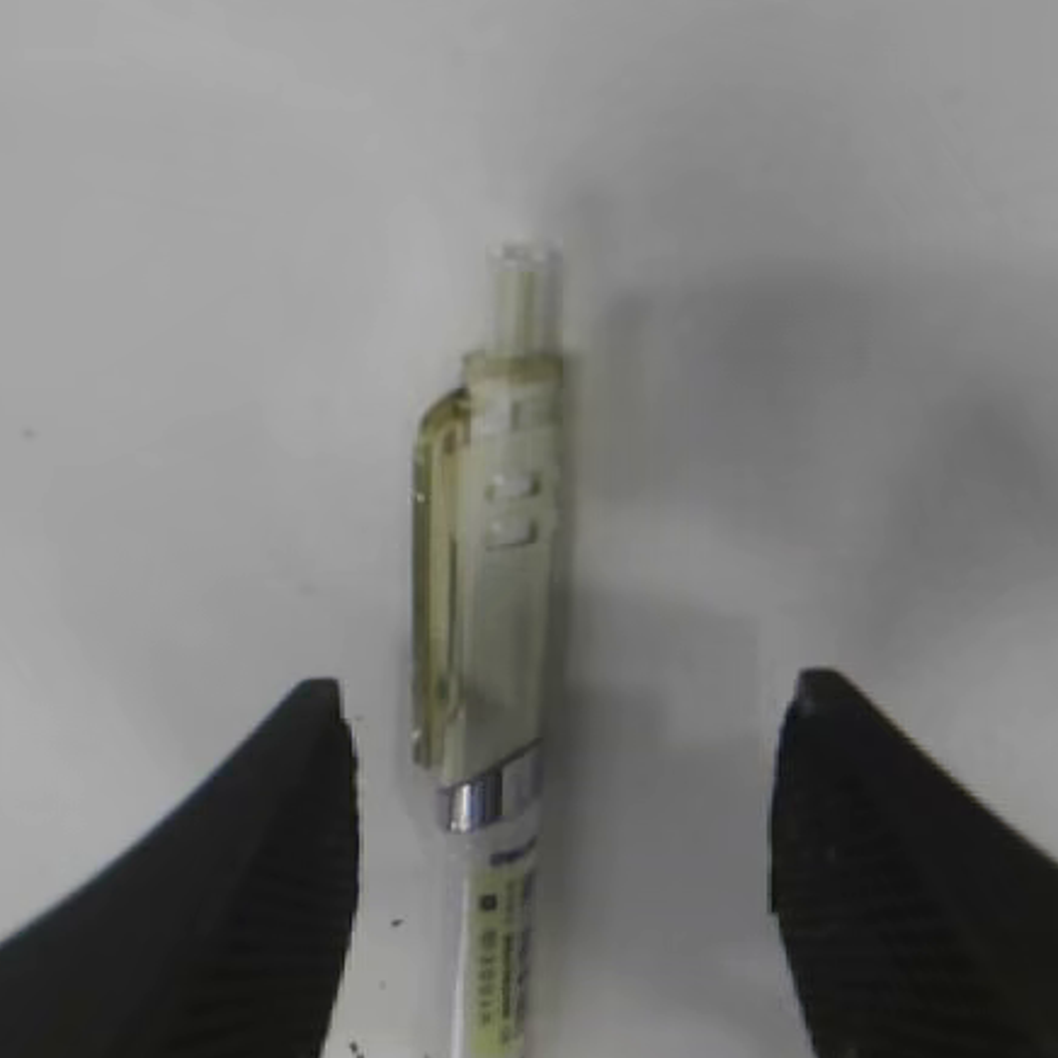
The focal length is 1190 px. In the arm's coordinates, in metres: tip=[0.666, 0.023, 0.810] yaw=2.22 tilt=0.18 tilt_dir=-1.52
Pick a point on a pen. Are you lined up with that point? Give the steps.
Pen: pixel (488, 721)
Spot straight below the gripper: (573, 640)
Error right in the image ~ -0.008 m
Error up in the image ~ -0.006 m
Image right, in the arm's axes = (cos(yaw), sin(yaw)) = (cos(2.22), sin(2.22)) = (-0.605, 0.797)
Image up, in the arm's axes = (-sin(yaw), cos(yaw)) = (-0.797, -0.605)
Move = error right * image right + error up * image up = -0.008 * (-0.605, 0.797) + (-0.006) * (-0.797, -0.605) = (0.010, -0.003) m
Target = tip + move = (0.666, 0.023) + (0.010, -0.003) = (0.676, 0.020) m
Distance to move = sqrt(0.010**2 + (-0.003)**2) = 0.010 m
Lined up (within 0.02 m)? 0.010 < 0.02, so yes
